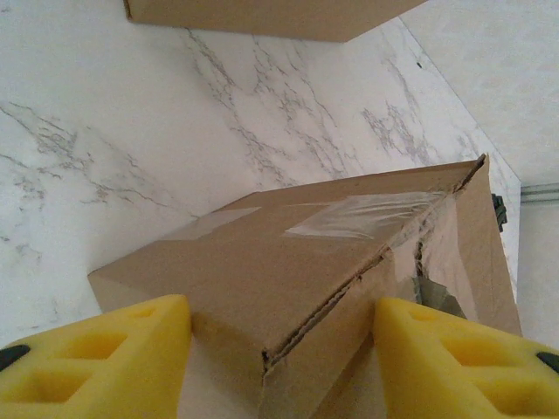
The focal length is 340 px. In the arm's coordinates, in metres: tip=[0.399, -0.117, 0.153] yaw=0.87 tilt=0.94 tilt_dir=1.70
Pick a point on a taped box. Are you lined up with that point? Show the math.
Taped box: at (282, 272)
Where the gripper would land if lowered vertically: (281, 314)
Offset right in the image ≈ 0.002 m
Offset up in the image ≈ 0.012 m
Image right, in the arm's axes = (cos(yaw), sin(yaw)) = (cos(0.87), sin(0.87)) = (0.645, 0.764)
Image up, in the arm's axes = (-sin(yaw), cos(yaw)) = (-0.764, 0.645)
Move = offset right × image right + offset up × image up = 0.002 × (0.645, 0.764) + 0.012 × (-0.764, 0.645) = (-0.008, 0.009) m
Target = tip + move = (0.399, -0.117) + (-0.008, 0.009) = (0.391, -0.108) m
Distance to move = √((-0.008)² + 0.009²) = 0.012 m
Lined up (within 0.02 m)? 0.012 < 0.02, so yes
